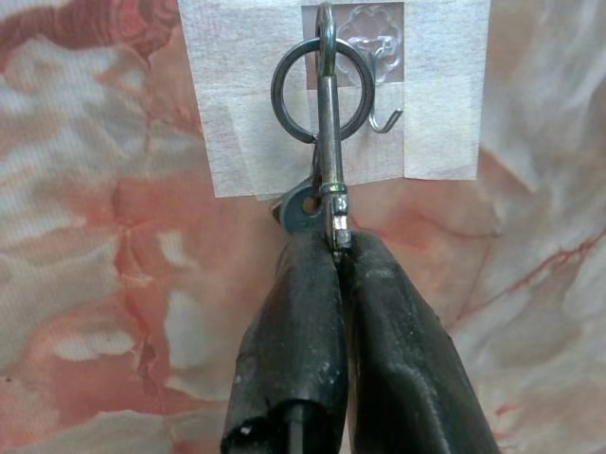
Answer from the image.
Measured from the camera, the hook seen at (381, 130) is 13.4 centimetres away.
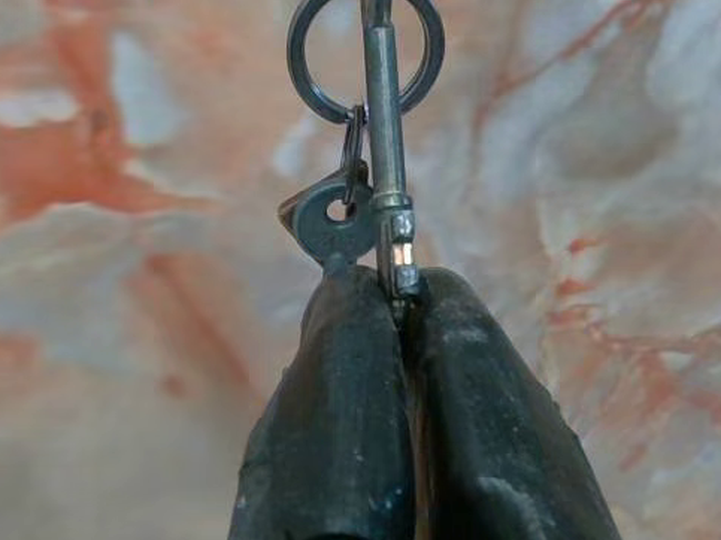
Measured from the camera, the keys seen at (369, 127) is 9.3 centimetres away.
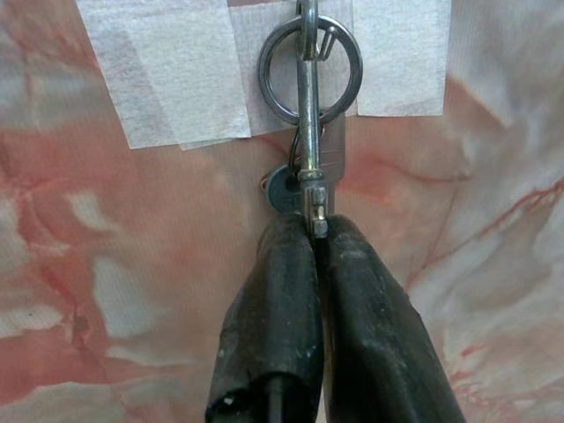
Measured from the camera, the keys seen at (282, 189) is 11.6 centimetres away.
